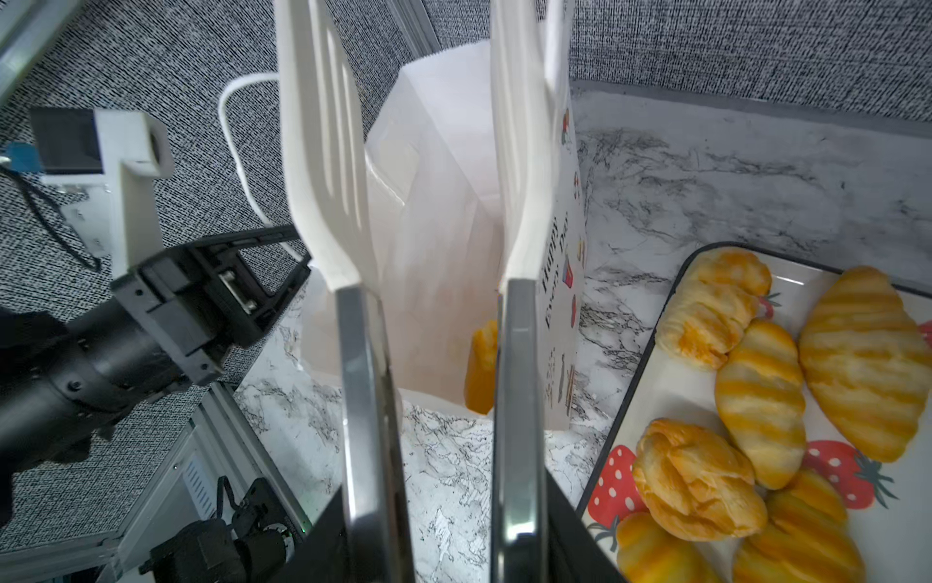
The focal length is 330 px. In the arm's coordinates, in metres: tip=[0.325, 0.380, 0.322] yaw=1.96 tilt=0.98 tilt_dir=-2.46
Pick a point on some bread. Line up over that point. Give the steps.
Bread: at (694, 476)
Going straight down, the gripper lands at: (448, 466)
Offset right in the picture ≈ 0.109 m
Offset up in the picture ≈ -0.017 m
Picture right, in the arm's axes = (cos(yaw), sin(yaw)) = (cos(1.96), sin(1.96)) = (-0.379, 0.925)
Picture up, in the arm's axes = (-sin(yaw), cos(yaw)) = (-0.925, -0.379)
Move = offset right · picture right + offset up · picture up = 0.109 · (-0.379, 0.925) + (-0.017) · (-0.925, -0.379) = (-0.026, 0.107) m
Goal = tip + move = (0.325, 0.380) + (-0.026, 0.107) = (0.299, 0.487) m
Length of the move = √((-0.026)² + 0.107²) = 0.110 m
Lined up before moving (within 0.02 m)? 0.110 ≥ 0.02, so no
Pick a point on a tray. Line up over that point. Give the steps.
Tray: at (671, 389)
Going straight down, the gripper lands at: (448, 466)
Offset right in the picture ≈ 0.116 m
Offset up in the picture ≈ 0.053 m
Picture right, in the arm's axes = (cos(yaw), sin(yaw)) = (cos(1.96), sin(1.96)) = (-0.379, 0.925)
Picture up, in the arm's axes = (-sin(yaw), cos(yaw)) = (-0.925, -0.379)
Move = offset right · picture right + offset up · picture up = 0.116 · (-0.379, 0.925) + 0.053 · (-0.925, -0.379) = (-0.093, 0.087) m
Goal = tip + move = (0.325, 0.380) + (-0.093, 0.087) = (0.232, 0.467) m
Length of the move = √((-0.093)² + 0.087²) = 0.127 m
Lined up before moving (within 0.02 m)? 0.127 ≥ 0.02, so no
